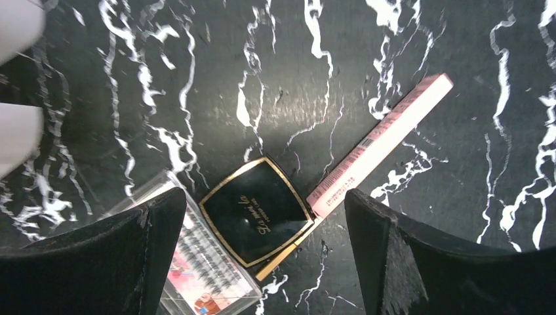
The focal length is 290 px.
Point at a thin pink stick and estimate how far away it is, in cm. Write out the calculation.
Position in the image: (383, 139)
Edge pixels: (313, 210), (446, 74)
Size in the image = sqrt((446 - 313)^2 + (210 - 74)^2) = 190 px
Physical size ≈ 13.1 cm
Depth = focal length * physical size / size in the image = 290 * 13.1 / 190 = 20.0 cm
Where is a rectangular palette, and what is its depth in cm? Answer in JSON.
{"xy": [207, 273], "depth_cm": 22.0}
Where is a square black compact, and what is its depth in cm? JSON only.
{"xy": [256, 211], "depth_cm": 19.8}
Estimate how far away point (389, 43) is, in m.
0.21
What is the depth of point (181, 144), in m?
0.21
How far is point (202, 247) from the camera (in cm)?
21.8
